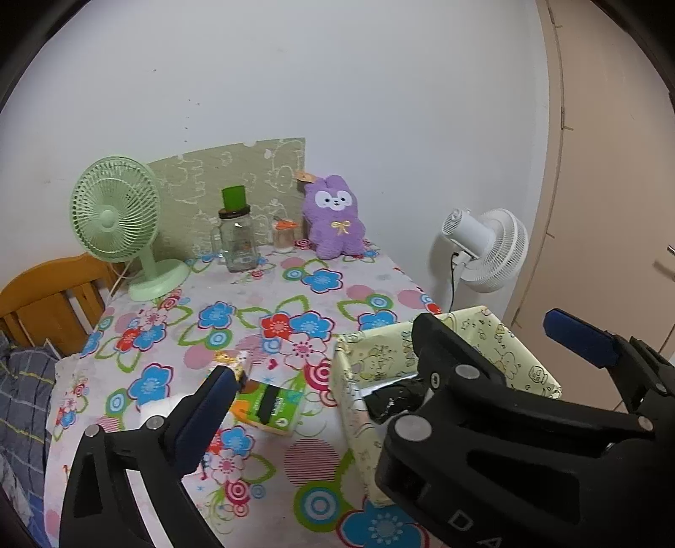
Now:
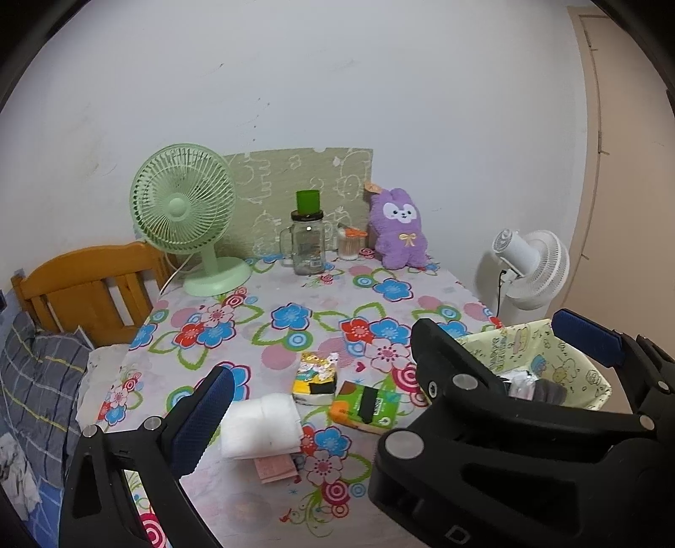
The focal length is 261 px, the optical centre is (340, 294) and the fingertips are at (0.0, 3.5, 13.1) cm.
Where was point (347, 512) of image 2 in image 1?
[247, 512]
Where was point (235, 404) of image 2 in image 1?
[150, 403]
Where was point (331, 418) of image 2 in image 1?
[236, 417]
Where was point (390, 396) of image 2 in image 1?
[291, 395]
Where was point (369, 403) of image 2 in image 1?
[270, 402]
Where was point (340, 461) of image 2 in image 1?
[242, 461]
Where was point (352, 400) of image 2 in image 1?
[253, 400]
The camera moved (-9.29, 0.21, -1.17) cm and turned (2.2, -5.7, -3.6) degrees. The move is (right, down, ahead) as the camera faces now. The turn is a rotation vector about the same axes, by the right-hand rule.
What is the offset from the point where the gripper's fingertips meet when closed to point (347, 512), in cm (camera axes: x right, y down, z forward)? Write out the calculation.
Same point in image 1: (247, 512)
Lens distortion: too large to triangulate
Depth ≈ 18.5 cm
Right of the camera ≈ 0.7 cm
Down from the camera ≈ 20.9 cm
Offset = (right, down, depth) − fingertips = (0.7, 20.9, 18.5) − (0.0, 3.5, 13.1) = (0.7, 17.4, 5.4) cm
Between the fingers? no
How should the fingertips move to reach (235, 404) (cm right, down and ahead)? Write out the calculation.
Same point in image 1: (150, 403)
Lens distortion: too large to triangulate
Depth ≈ 25.8 cm
Right of the camera ≈ -11.9 cm
Down from the camera ≈ 12.3 cm
Offset = (right, down, depth) − fingertips = (-11.9, 12.3, 25.8) − (0.0, 3.5, 13.1) = (-11.9, 8.8, 12.7) cm
Between the fingers? no
